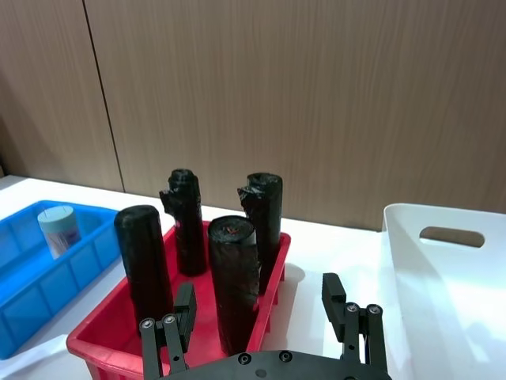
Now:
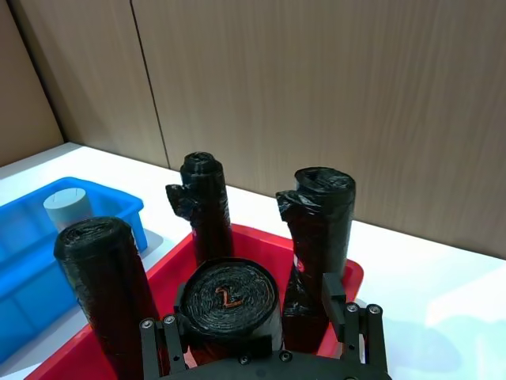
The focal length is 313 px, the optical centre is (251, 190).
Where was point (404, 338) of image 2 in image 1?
[318, 280]
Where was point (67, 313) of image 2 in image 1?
[71, 302]
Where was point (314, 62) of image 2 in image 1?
[245, 108]
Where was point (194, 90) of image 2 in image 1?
[150, 126]
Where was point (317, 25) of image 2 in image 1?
[246, 84]
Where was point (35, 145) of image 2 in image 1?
out of view
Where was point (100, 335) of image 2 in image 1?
[135, 283]
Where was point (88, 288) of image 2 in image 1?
[135, 247]
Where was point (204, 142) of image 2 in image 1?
[158, 167]
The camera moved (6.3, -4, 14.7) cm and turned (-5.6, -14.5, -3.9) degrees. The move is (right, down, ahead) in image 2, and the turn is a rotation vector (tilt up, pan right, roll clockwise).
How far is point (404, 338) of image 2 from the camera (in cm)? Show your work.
Match in image 1: (318, 280)
Lens distortion: small
With the camera's turn undone = (318, 280) rotated by (5.6, 14.5, 3.9) degrees = (399, 261)
Shift in y = 261 - 338 = -77 px
Pixels from centre = 261 - 190 = 71 px
Depth = (focal length × move down - pixels from centre × move ahead) / shift = (313 × (-4) - 71 × 14.7) / (-77) = (-1252 - 1043.7) / (-77) = -2295.7 / (-77) = 29.8 cm
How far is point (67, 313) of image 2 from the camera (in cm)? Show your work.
Match in image 1: (71, 302)
Lens distortion: small
With the camera's turn undone = (71, 302) rotated by (5.6, 14.5, 3.9) degrees = (163, 251)
Shift in x = 163 - 67 = 96 px
Pixels from centre = 163 - 251 = -88 px
Depth = (focal length × move right - pixels from centre × move ahead) / shift = (313 × 6.3 - (-88) × 14.7) / 96 = (1971.9 - (-1293.6)) / 96 = 3265.5 / 96 = 34.0 cm
